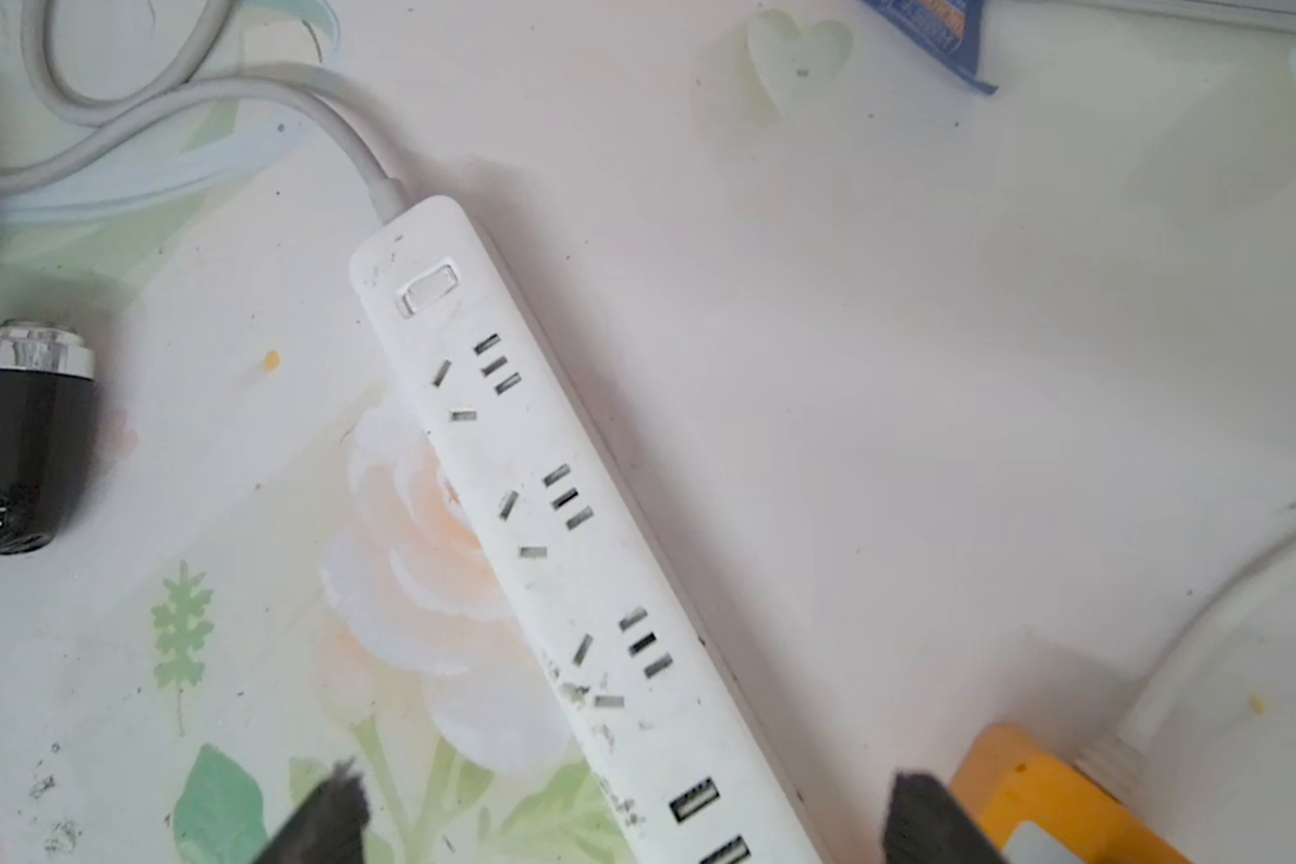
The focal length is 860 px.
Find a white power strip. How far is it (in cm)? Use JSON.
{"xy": [719, 840], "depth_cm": 21.4}
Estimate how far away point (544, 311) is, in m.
0.279
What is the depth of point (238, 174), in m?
0.309
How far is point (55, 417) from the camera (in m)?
0.275
